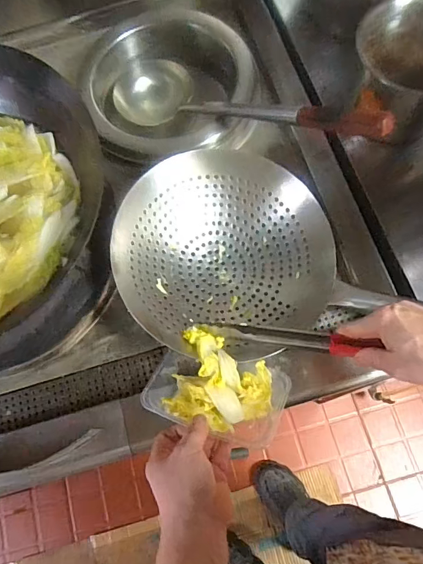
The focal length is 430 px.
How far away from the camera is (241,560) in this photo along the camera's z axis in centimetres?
110.5

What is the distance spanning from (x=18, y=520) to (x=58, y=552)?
151 mm

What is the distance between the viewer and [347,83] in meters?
0.663

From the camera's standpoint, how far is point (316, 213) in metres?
0.596

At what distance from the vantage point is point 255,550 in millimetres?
1133

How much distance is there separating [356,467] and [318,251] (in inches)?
34.87

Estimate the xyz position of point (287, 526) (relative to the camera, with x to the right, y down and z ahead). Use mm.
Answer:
(194, 627, 1068)

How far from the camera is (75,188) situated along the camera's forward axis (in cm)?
59.6

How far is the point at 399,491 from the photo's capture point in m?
1.189

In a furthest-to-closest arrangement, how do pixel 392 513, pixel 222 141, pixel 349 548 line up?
pixel 392 513, pixel 222 141, pixel 349 548

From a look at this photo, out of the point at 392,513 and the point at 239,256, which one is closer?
the point at 239,256

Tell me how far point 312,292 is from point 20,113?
498 millimetres

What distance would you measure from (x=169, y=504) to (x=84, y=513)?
1001 millimetres

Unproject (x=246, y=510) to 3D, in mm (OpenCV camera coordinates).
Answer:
(99, 643, 1173)

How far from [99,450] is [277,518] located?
0.840 metres

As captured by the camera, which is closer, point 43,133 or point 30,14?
point 43,133

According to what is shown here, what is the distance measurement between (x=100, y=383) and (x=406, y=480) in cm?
102.4

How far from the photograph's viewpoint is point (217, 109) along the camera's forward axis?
667mm

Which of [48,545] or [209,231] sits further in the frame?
[48,545]

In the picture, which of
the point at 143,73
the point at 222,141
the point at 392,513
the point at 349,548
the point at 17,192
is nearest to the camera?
the point at 349,548

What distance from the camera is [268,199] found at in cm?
62.7

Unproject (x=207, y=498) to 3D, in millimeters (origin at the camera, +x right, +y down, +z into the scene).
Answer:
(-4, 201, 386)

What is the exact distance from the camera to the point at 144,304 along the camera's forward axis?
555 millimetres
